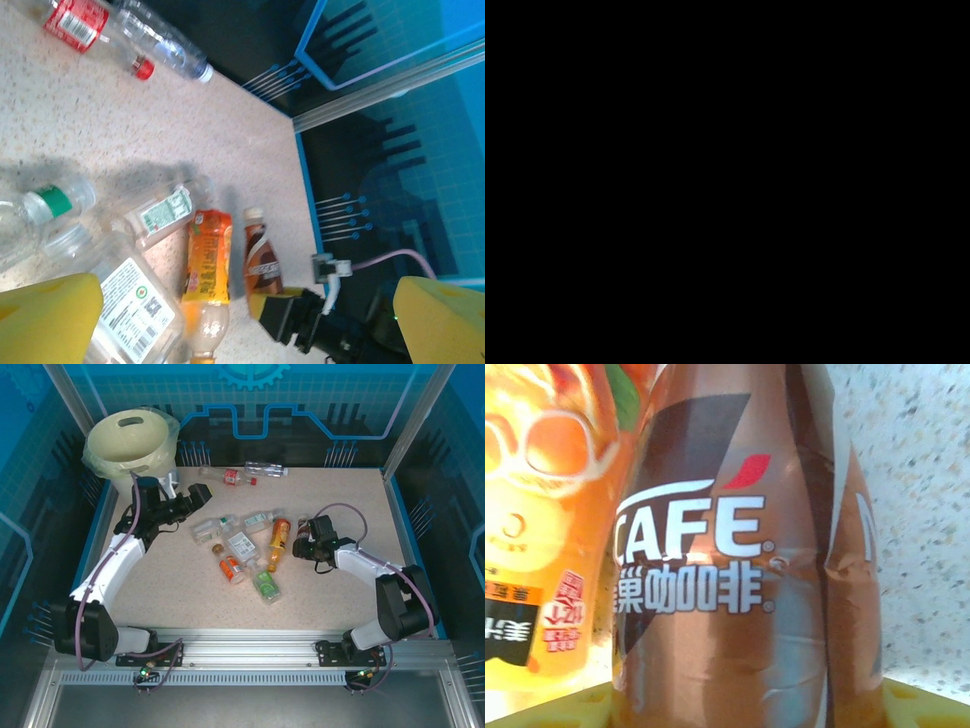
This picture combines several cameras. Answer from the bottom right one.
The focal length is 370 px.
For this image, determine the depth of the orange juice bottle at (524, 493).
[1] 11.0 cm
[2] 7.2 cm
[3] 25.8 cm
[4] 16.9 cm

1

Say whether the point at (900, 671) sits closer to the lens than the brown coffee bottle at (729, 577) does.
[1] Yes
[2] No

2

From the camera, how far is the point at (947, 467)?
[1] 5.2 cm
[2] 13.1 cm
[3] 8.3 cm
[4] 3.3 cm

2

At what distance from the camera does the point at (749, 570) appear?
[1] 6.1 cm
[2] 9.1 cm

1

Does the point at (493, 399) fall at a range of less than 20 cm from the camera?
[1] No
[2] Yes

2

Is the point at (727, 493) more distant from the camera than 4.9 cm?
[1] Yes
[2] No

1

